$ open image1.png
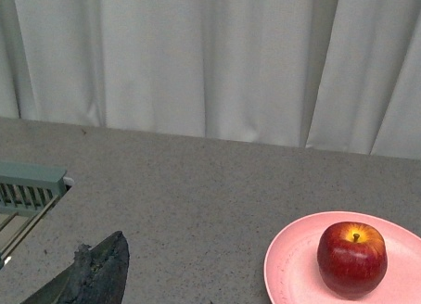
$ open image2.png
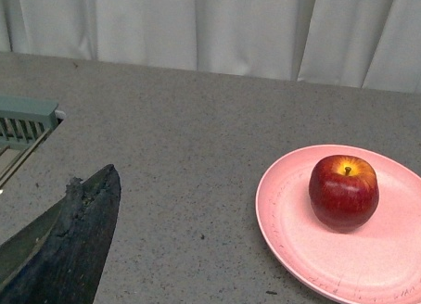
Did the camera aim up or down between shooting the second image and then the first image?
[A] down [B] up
B
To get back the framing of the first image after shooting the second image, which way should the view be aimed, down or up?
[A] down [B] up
B
